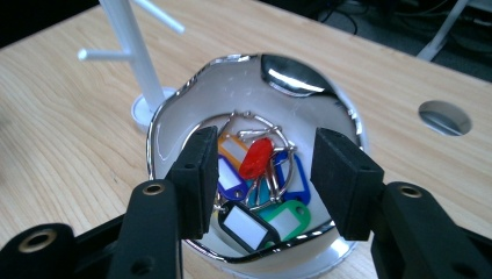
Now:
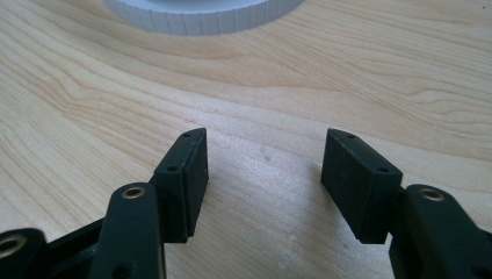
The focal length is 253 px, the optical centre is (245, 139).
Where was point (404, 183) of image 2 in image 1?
on the gripper
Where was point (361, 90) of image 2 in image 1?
out of view
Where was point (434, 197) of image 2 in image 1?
on the gripper
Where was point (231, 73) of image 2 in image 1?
out of view
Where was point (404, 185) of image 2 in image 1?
on the gripper
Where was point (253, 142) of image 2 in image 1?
out of view
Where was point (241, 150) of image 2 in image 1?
out of view
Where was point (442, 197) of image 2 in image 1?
on the gripper
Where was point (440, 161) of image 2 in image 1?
out of view
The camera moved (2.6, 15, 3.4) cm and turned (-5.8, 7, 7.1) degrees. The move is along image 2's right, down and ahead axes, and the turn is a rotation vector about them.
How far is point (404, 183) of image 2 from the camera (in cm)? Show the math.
In image 1: it moves with the camera, so can't triangulate
Estimated depth ≈ 10.7 cm
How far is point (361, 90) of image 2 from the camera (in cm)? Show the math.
In image 1: out of view, so can't triangulate
Estimated depth ≈ 13.4 cm
